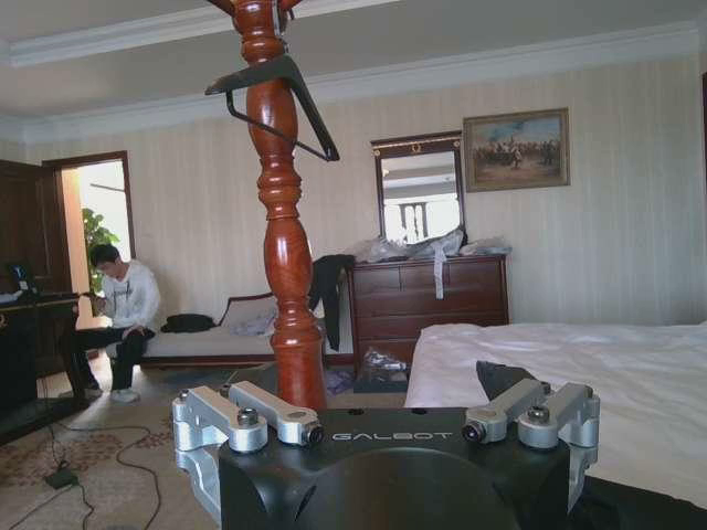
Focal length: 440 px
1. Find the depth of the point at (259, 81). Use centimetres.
58.1
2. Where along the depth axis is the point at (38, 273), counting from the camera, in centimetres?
410.9
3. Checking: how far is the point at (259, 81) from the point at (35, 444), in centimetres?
283.8
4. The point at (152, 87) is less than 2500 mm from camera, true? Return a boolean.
false
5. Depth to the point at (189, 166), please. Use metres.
4.053
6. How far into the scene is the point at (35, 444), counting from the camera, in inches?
97.5
